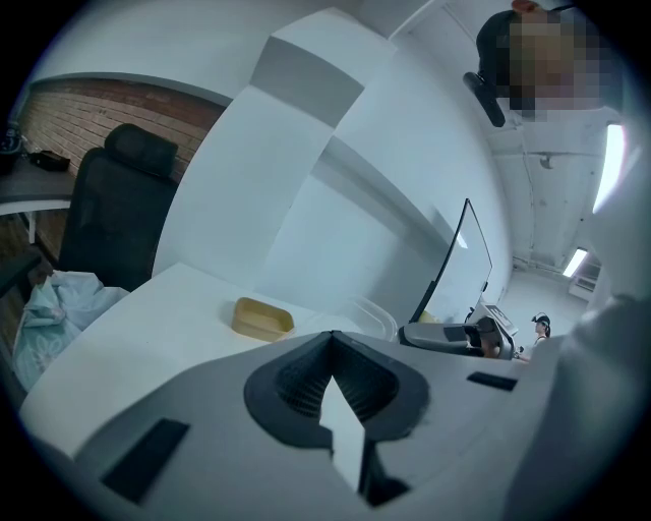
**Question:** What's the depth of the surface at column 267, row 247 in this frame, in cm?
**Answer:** Approximately 53.1 centimeters.

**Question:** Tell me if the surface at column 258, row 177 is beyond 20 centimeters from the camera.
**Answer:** yes

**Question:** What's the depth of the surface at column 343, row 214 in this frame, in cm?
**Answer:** Roughly 79.9 centimeters.

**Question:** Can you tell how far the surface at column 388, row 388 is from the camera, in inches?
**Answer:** 2.2 inches, roughly.

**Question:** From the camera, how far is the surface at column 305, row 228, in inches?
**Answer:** The camera is 29.3 inches from the surface at column 305, row 228.

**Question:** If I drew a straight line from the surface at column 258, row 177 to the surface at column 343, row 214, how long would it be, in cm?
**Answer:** I get 46.3 centimeters.

